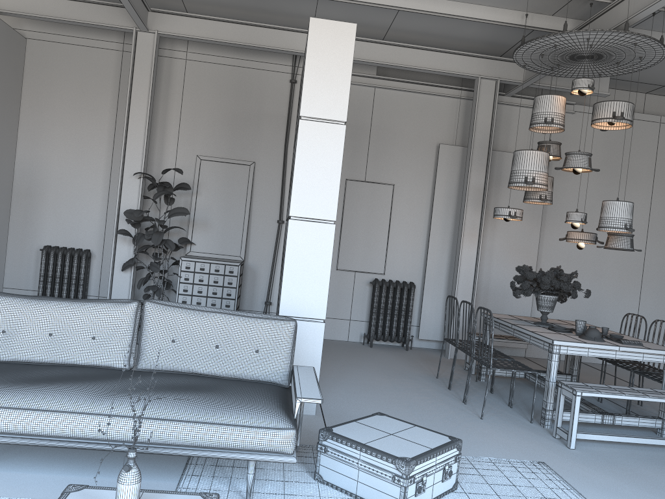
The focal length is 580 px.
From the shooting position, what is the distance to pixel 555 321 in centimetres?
661

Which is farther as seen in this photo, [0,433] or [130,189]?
[130,189]

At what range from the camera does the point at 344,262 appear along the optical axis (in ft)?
27.6

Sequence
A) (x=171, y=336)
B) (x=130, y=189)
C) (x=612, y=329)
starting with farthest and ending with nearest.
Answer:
(x=612, y=329), (x=130, y=189), (x=171, y=336)

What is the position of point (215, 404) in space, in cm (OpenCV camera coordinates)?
(-65, 86, 318)

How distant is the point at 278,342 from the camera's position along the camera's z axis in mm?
3765

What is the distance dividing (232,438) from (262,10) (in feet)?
20.0

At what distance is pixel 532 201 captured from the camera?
6440mm

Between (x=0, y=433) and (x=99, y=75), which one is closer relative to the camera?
(x=0, y=433)

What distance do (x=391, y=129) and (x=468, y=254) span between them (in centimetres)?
213

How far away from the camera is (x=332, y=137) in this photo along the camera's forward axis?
186 inches

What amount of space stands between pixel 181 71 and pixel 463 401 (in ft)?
19.0

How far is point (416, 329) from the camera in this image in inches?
337

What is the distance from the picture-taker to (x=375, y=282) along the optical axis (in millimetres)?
8175

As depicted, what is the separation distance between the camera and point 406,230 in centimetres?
849

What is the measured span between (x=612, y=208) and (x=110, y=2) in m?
6.42

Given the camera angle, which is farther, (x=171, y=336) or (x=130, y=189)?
(x=130, y=189)

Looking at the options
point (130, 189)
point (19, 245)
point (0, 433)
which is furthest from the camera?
point (19, 245)

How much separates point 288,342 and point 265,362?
0.64ft

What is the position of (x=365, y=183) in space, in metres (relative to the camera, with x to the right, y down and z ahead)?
(0.48, -0.96, 8.40)

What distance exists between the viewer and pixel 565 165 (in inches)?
226

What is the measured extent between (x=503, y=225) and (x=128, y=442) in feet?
21.8

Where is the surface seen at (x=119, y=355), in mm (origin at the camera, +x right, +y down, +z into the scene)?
(-1344, 669, 3628)
